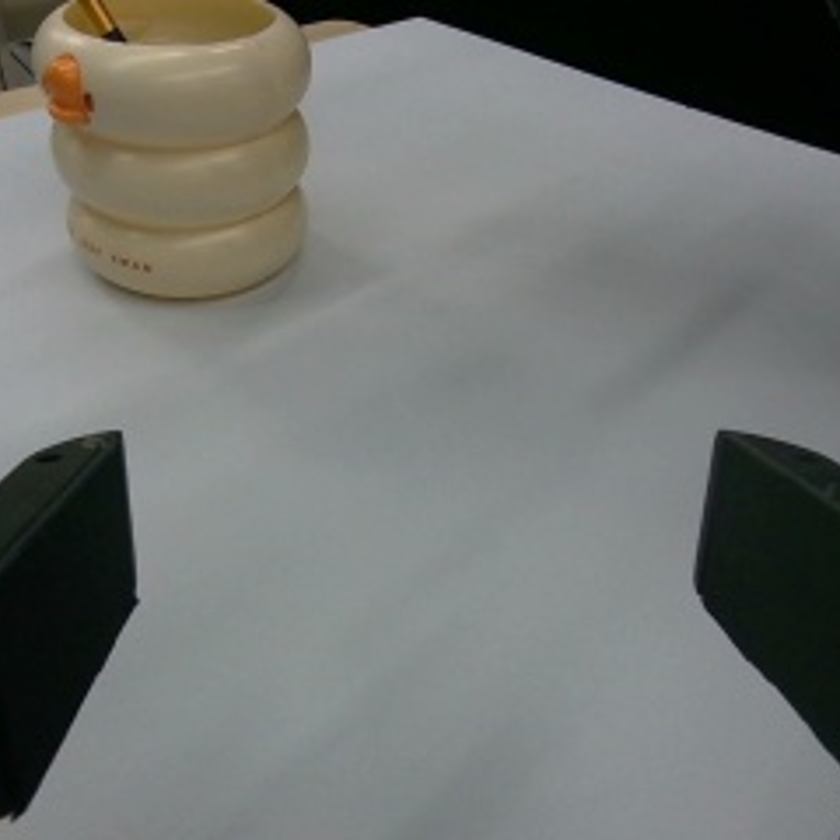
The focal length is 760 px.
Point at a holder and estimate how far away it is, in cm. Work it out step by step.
Pixel: (180, 148)
Endpoints: (54, 150), (306, 150)
Apparent span = 306 - 54 = 252 px
Physical span ~ 9.5 cm
Depth = focal length * physical span / apparent span = 760 * 9.5 / 252 = 28.7 cm
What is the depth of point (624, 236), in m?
0.382
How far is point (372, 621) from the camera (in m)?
0.209
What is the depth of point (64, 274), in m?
0.325
